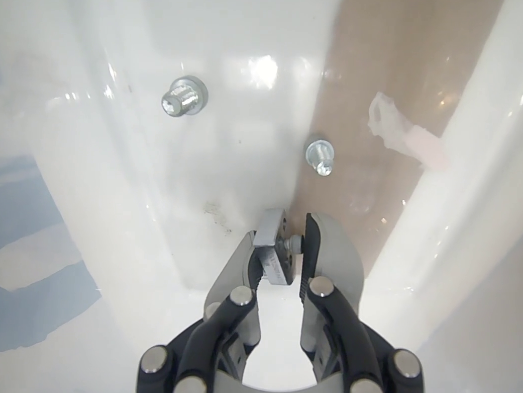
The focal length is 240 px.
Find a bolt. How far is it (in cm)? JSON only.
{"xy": [320, 152], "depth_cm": 10.3}
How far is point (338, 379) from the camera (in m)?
0.062
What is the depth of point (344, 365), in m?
0.065
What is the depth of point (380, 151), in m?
0.112
